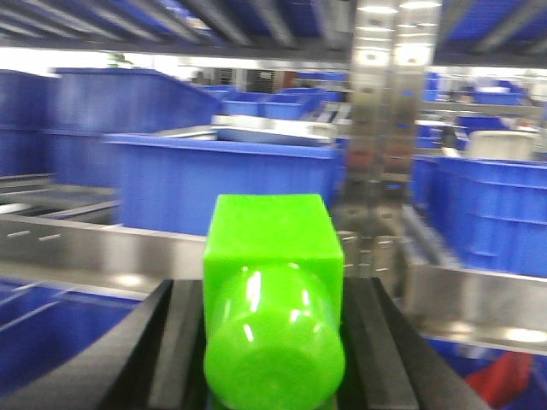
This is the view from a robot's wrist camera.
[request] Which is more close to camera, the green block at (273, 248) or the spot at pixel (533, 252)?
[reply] green block at (273, 248)
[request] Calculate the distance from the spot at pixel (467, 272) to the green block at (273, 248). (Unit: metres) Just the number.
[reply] 0.588
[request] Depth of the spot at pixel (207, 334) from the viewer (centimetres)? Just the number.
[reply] 9.7
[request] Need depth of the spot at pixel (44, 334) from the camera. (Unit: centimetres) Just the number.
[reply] 112.8
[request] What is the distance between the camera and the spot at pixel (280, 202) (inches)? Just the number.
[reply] 4.6
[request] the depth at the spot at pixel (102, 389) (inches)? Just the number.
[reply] 2.7
